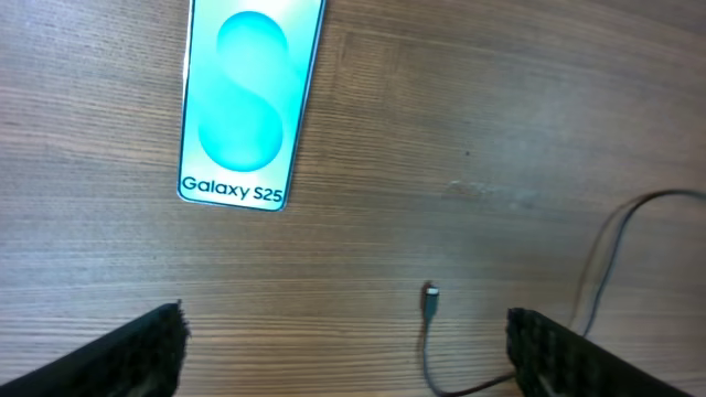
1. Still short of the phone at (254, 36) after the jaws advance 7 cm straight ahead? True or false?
True
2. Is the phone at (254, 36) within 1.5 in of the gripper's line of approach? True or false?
False
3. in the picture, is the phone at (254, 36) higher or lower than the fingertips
Higher
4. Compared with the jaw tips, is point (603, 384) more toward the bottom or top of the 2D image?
Bottom
